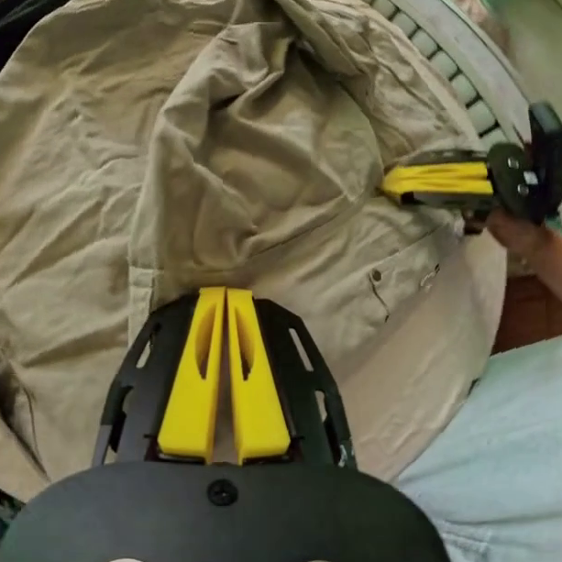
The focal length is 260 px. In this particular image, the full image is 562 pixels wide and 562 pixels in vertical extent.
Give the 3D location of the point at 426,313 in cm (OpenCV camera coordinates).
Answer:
(18.8, 3.8, 30.5)

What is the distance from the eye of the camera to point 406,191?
0.258 metres

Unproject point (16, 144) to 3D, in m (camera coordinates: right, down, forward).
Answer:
(-0.202, -0.117, 0.113)

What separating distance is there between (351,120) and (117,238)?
0.287 meters

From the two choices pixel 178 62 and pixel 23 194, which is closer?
pixel 23 194

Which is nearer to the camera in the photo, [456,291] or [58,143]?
[58,143]

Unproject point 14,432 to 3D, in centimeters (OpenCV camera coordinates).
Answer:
(-17.6, 10.6, 9.0)

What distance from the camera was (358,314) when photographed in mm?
224

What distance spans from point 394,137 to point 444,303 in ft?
0.782

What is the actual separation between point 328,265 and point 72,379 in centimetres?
21.0

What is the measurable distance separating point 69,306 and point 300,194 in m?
0.197

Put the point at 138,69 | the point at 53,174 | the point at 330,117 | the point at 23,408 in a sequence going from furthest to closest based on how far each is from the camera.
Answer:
the point at 330,117 > the point at 138,69 > the point at 53,174 > the point at 23,408

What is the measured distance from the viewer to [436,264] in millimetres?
306

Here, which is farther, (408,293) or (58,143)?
(408,293)

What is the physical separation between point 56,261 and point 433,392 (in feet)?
1.402

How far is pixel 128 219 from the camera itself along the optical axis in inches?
5.71

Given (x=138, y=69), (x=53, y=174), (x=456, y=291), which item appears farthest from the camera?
(x=456, y=291)

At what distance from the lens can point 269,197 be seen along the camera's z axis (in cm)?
20.3

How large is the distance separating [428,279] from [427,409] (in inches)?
6.66

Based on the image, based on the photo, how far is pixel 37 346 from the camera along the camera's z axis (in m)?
0.106

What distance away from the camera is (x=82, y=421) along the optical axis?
11.1 centimetres

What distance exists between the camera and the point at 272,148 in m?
0.200

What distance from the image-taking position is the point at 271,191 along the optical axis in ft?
0.668
